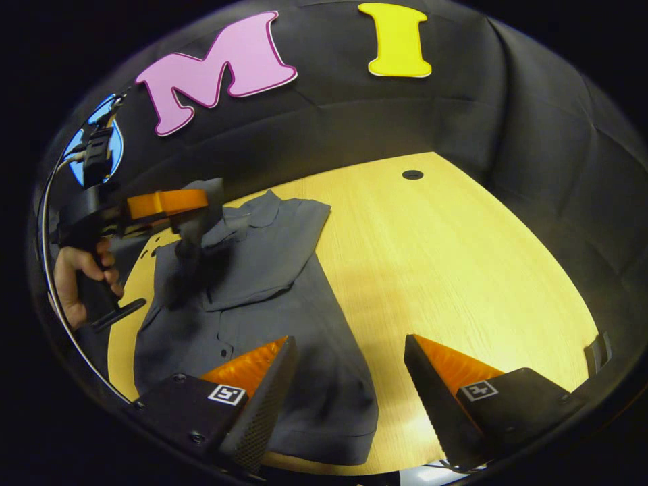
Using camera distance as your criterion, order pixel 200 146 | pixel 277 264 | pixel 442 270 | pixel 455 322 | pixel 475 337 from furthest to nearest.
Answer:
pixel 200 146, pixel 277 264, pixel 442 270, pixel 455 322, pixel 475 337

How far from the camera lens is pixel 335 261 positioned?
350 millimetres

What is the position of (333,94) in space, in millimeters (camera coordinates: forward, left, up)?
(387, -12, 390)

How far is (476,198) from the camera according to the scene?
371 mm

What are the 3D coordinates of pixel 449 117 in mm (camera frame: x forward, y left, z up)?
(454, -354, 425)

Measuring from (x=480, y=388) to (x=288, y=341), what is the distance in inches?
4.73

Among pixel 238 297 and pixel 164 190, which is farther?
pixel 164 190

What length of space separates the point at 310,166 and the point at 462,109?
51.0 centimetres

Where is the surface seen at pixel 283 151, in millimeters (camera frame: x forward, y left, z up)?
(515, 111, 271)

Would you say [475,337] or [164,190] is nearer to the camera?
[475,337]

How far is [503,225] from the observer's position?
295mm

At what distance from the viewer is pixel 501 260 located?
0.818 ft

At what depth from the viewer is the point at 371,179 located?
0.525 m

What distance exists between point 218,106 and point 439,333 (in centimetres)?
62.2

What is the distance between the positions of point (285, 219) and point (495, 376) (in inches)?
17.92

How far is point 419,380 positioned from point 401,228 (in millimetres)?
313

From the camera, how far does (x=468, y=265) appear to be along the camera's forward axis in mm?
267

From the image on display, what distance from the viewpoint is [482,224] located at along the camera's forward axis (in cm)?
31.6

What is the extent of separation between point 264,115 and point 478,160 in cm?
66.2

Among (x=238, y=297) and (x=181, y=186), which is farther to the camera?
(x=181, y=186)

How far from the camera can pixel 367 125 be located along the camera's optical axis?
478 millimetres

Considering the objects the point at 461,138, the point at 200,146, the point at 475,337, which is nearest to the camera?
the point at 475,337

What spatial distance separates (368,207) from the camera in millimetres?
440
